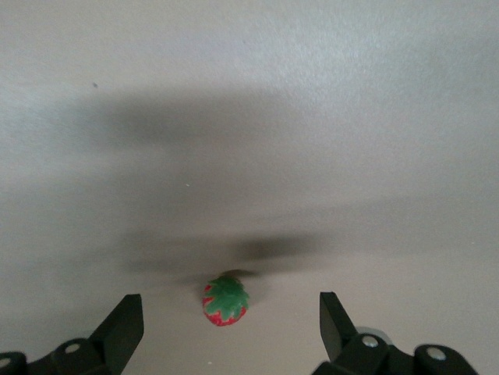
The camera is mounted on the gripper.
- What's the depth to the strawberry?
- 0.193 m.
- How much is the width of the strawberry?
- 0.029 m.
